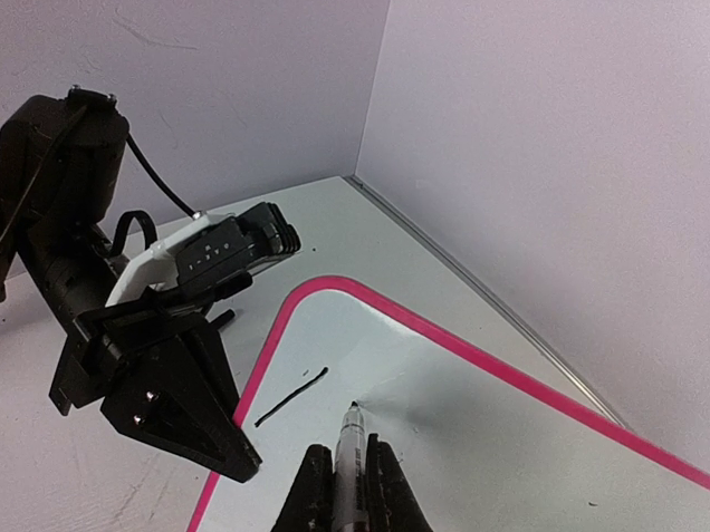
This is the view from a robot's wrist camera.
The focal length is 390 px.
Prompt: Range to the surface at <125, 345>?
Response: ~0.146 metres.

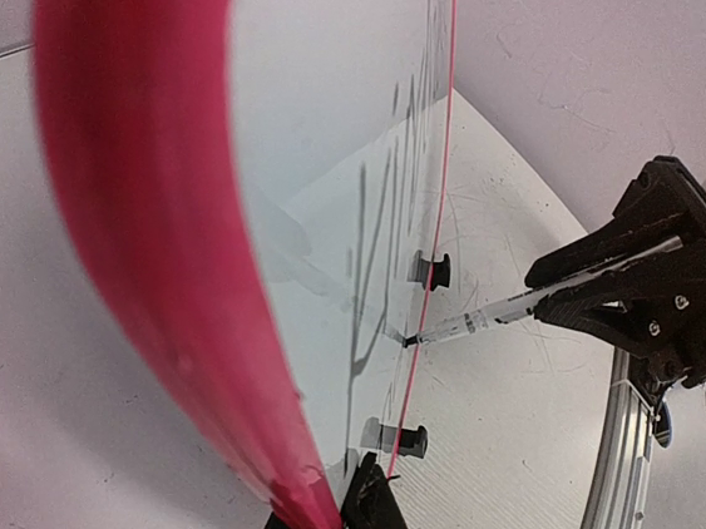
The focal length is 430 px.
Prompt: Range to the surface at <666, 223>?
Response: ~0.143 metres.

